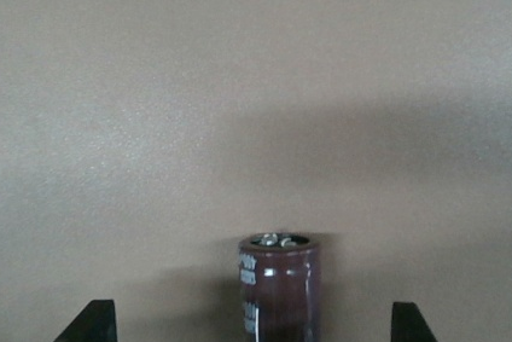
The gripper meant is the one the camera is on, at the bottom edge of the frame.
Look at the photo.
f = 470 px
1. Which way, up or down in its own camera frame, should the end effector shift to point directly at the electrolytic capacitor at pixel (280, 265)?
up
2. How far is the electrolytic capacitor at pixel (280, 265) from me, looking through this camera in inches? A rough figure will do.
6
